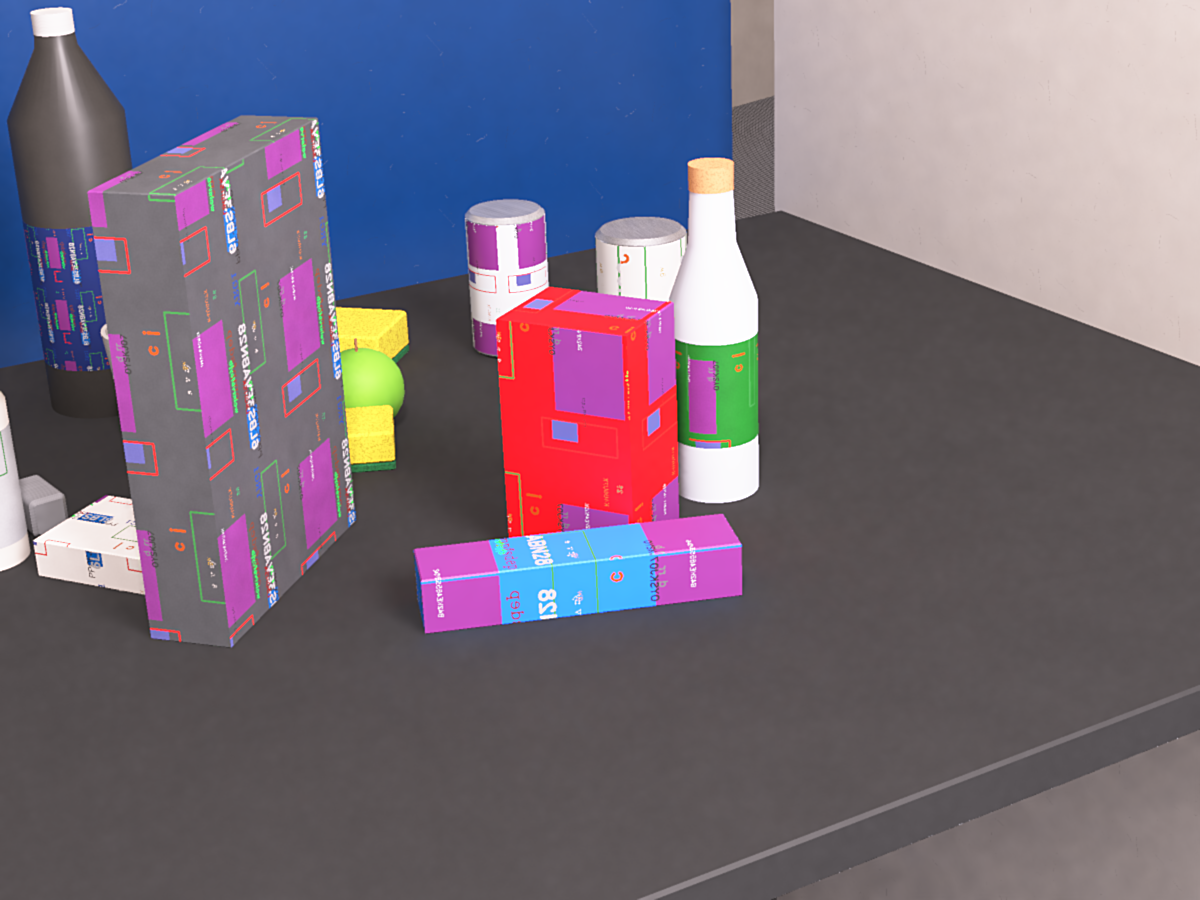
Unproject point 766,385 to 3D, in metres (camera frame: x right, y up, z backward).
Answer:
(0.133, 0.051, -1.533)

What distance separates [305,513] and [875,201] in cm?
81.8

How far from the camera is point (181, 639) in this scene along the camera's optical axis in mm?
1165

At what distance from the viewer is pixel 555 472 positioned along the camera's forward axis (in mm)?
1228

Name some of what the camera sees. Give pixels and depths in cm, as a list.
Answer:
- bottle (53,186): 145.0 cm
- box (588,411): 120.0 cm

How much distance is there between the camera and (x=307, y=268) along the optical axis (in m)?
1.217

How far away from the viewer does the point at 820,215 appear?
76.57 inches

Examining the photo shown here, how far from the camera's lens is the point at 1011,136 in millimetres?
1670

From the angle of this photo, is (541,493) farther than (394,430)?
No

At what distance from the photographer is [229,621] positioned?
1151 mm

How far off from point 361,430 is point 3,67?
55.3 centimetres

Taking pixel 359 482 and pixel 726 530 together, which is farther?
pixel 359 482

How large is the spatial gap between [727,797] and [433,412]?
592 mm

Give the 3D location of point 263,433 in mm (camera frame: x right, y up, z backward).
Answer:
(-205, 10, -1175)

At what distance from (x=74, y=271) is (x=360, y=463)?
0.927 ft

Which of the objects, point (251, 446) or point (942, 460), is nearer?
point (251, 446)

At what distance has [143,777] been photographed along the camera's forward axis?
102.6cm

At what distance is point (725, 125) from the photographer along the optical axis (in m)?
2.082
